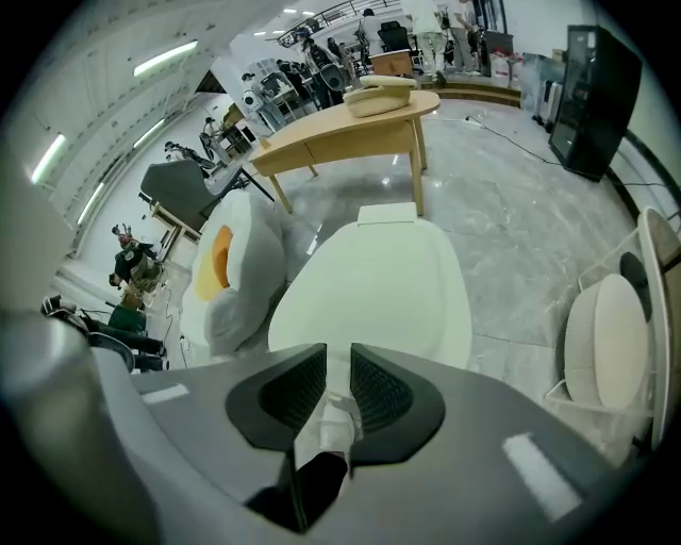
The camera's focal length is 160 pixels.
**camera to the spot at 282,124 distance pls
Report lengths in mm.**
2680 mm

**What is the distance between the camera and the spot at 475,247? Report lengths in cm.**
54.1 cm

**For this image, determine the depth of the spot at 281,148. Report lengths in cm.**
57.2 cm

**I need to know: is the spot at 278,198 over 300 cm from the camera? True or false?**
false

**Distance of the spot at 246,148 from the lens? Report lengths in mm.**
3612 mm

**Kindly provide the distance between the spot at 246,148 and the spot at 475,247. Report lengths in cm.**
561.8 cm

